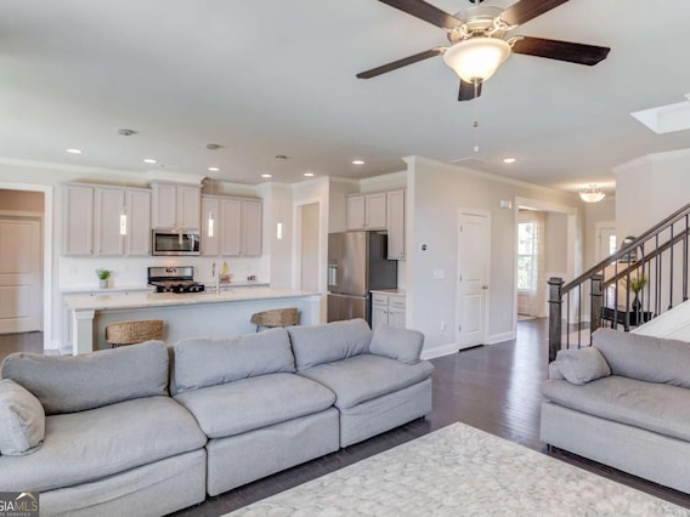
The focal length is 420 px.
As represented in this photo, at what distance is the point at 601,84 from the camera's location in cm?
311

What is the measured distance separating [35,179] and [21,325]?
295 centimetres

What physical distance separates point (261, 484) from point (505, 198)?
5768 millimetres

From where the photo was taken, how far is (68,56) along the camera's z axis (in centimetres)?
279

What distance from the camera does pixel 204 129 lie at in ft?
14.4

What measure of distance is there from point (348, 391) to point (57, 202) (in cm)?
556

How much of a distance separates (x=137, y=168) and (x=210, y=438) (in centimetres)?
526

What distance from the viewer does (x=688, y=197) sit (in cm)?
507

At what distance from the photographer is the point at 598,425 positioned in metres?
2.80

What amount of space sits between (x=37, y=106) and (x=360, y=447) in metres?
3.96

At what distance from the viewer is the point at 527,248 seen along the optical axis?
9792mm

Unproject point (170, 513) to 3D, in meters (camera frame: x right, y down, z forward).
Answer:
(-0.95, 1.40, 2.32)

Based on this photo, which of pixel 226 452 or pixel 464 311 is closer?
pixel 226 452

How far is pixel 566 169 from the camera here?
6.05 metres

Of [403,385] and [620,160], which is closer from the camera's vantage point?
[403,385]

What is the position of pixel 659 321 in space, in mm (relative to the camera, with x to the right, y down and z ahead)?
(2684, 535, 3564)

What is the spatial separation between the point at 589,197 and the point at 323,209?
4583 mm

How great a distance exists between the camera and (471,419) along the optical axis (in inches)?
142

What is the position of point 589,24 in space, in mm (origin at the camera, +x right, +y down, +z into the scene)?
(1371, -1308, 2341)

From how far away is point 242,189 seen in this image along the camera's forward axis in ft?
25.9

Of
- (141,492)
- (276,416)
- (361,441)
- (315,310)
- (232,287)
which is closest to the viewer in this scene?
(141,492)

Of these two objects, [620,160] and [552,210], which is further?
[552,210]

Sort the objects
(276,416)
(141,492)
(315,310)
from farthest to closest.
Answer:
(315,310) → (276,416) → (141,492)
